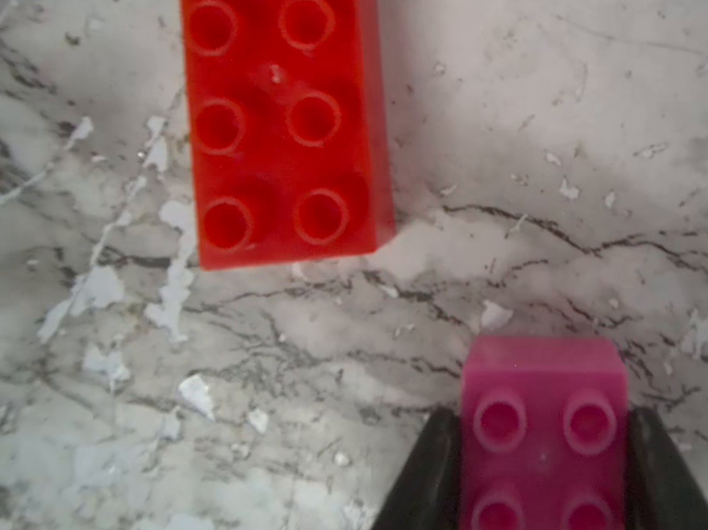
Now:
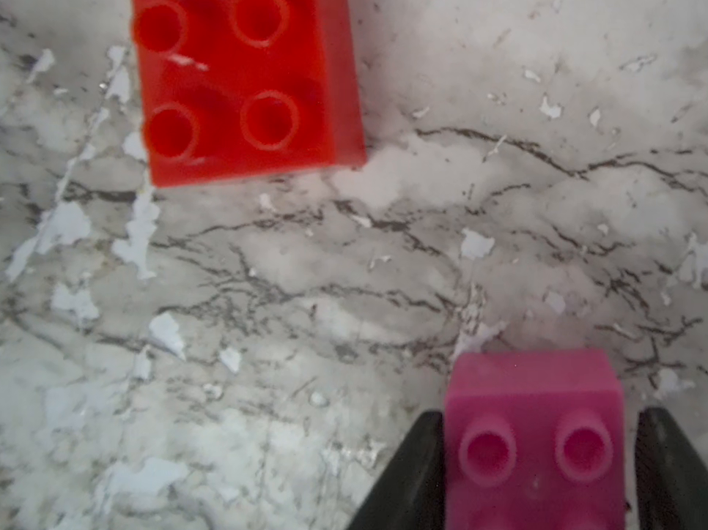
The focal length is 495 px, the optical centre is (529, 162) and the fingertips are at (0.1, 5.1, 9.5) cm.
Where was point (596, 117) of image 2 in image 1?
[611, 199]
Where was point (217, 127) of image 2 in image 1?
[269, 218]
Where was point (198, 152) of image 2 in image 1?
[250, 243]
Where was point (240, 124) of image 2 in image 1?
[292, 218]
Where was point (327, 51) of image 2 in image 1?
[371, 145]
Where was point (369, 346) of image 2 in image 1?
[391, 409]
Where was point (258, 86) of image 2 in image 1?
[311, 183]
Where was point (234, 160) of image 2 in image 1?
[284, 249]
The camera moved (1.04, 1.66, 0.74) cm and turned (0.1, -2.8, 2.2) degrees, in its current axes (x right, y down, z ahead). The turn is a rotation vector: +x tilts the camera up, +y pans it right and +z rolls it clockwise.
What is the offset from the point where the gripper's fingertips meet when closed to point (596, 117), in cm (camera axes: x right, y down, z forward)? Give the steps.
In image 1: (611, 199)
Lens distortion: small
With the camera's turn undone = (611, 199) rotated by (-0.1, 2.8, -2.2) degrees = (637, 197)
Parallax in y = 197 - 117 = 80 px
Pixels from centre = 197 - 162 = 35 px
Depth = (focal length · move down - pixels from centre · move ahead) / parallax = (495 · 1.66 - 35 · 0.74) / 80 = (821.7 - 25.9) / 80 = 795.8 / 80 = 9.9 cm
Right of the camera = (x - centre x) · depth / focal length = (596 - 529) · 9.9 / 495 = 1.3 cm
Down from the camera = (y - centre y) · depth / focal length = (117 - 162) · 9.9 / 495 = -0.9 cm
Offset = (right, down, depth) - fingertips = (1.3, -0.9, 9.9) - (0.1, 5.1, 9.5) = (1.2, -6.0, 0.4) cm
Between the fingers? no
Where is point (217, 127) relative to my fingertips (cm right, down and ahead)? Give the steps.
In image 1: (269, 218)
Lens distortion: small
With the camera's turn undone = (269, 218) rotated by (-0.1, 2.8, -2.2) degrees = (301, 227)
Parallax in y = 227 - 127 = 100 px
Pixels from centre = 227 - 162 = 65 px
Depth = (focal length · move down - pixels from centre · move ahead) / parallax = (495 · 1.66 - 65 · 0.74) / 100 = (821.7 - 48.1) / 100 = 773.6 / 100 = 7.7 cm
Right of the camera = (x - centre x) · depth / focal length = (217 - 529) · 7.7 / 495 = -4.9 cm
Down from the camera = (y - centre y) · depth / focal length = (127 - 162) · 7.7 / 495 = -0.5 cm
Offset = (right, down, depth) - fingertips = (-4.9, -0.5, 7.7) - (0.1, 5.1, 9.5) = (-5.0, -5.6, -1.8) cm
Between the fingers? no
